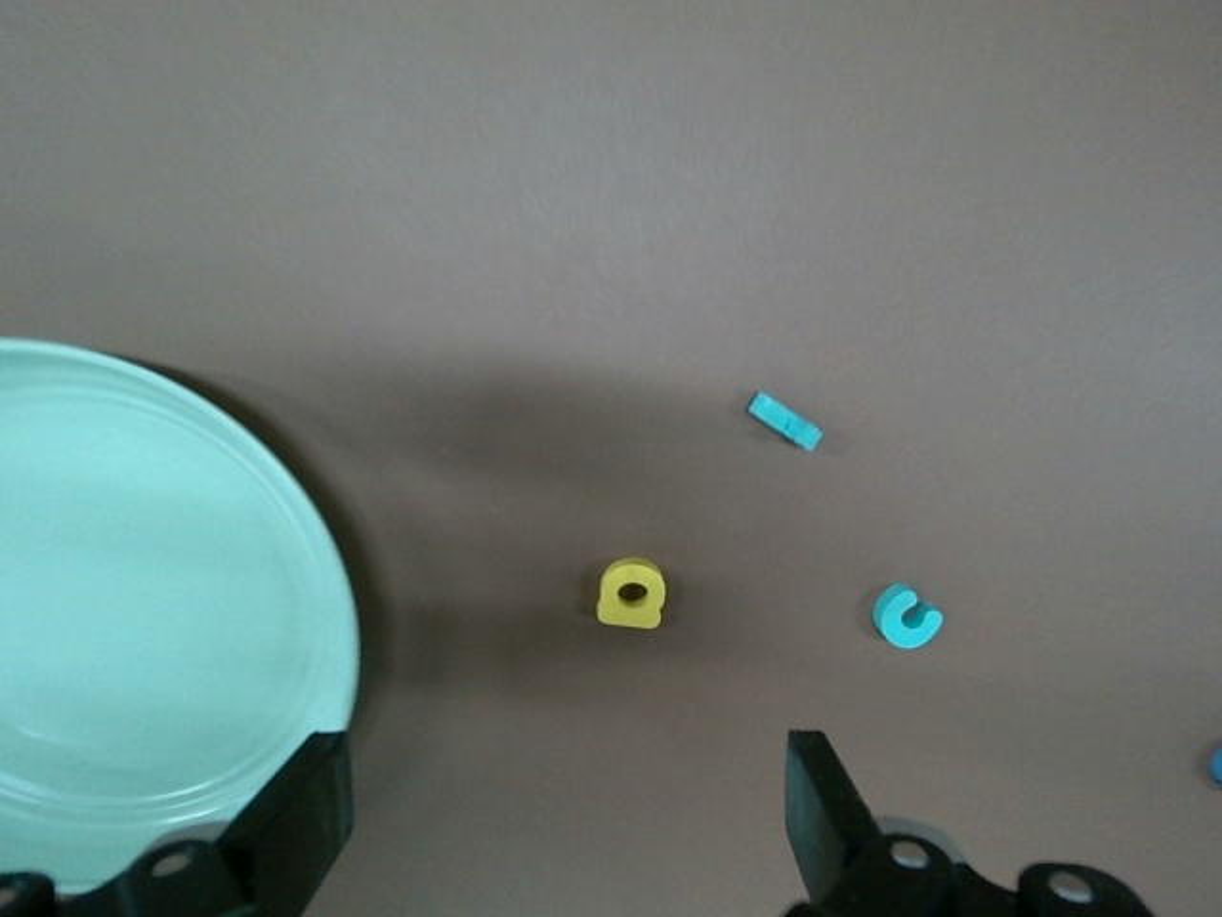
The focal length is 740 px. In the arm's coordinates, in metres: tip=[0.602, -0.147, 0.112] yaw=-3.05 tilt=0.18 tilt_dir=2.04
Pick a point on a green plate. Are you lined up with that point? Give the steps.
Green plate: pixel (153, 612)
Spot straight below the gripper: (567, 551)
Offset right in the picture ≈ -0.151 m
Offset up in the picture ≈ -0.014 m
Picture right, in the arm's axes = (cos(yaw), sin(yaw)) = (cos(-3.05), sin(-3.05)) = (-0.996, -0.091)
Picture up, in the arm's axes = (-sin(yaw), cos(yaw)) = (0.091, -0.996)
Move = offset right × picture right + offset up × picture up = -0.151 × (-0.996, -0.091) + (-0.014) × (0.091, -0.996) = (0.149, 0.028) m
Goal = tip + move = (0.602, -0.147) + (0.149, 0.028) = (0.751, -0.119) m
Length of the move = √(0.149² + 0.028²) = 0.152 m
Lined up (within 0.02 m)? 0.152 ≥ 0.02, so no
